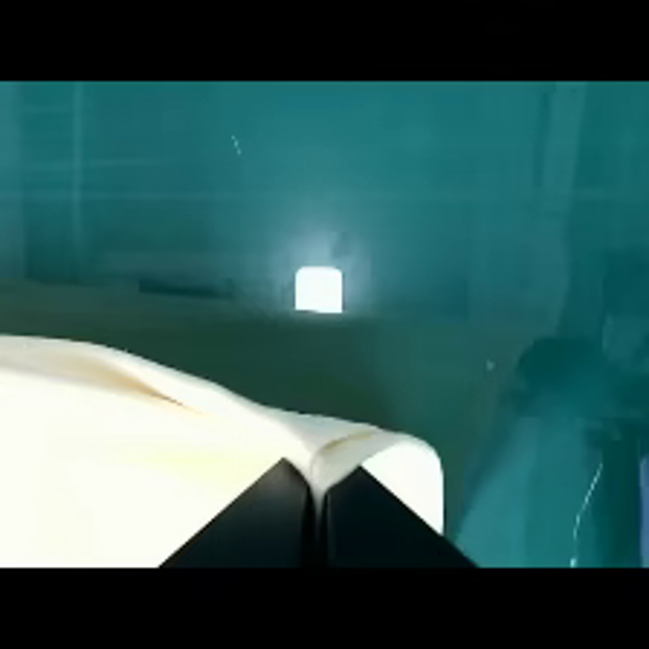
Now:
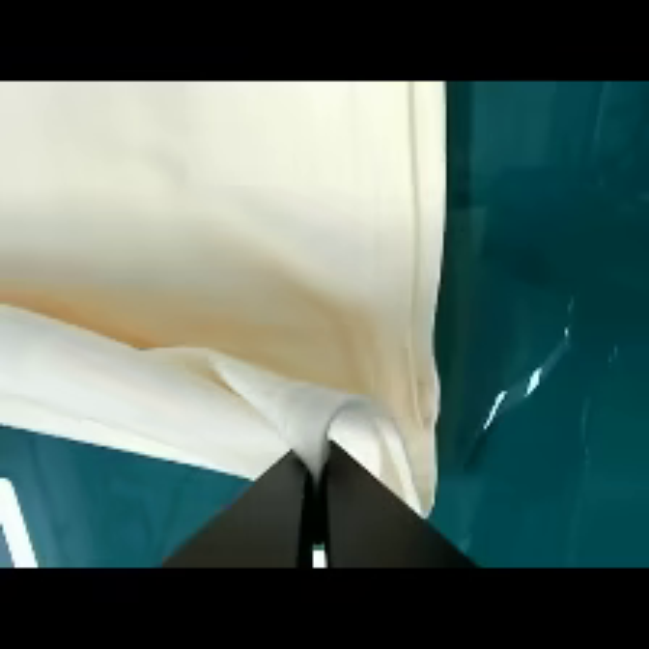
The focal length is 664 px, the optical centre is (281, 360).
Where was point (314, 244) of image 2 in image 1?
out of view
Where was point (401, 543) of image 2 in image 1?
on the gripper
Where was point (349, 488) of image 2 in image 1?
on the gripper
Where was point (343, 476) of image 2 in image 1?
on the gripper
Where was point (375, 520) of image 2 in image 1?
on the gripper
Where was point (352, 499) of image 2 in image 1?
on the gripper
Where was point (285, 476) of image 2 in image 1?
on the gripper
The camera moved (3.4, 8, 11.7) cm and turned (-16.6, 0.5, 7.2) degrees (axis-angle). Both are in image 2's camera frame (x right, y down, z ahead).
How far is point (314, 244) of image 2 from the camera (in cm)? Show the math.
Match in image 1: out of view, so can't triangulate
Estimated depth ≈ 22.0 cm
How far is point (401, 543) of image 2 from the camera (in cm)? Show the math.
Match in image 1: it moves with the camera, so can't triangulate
Estimated depth ≈ 11.1 cm
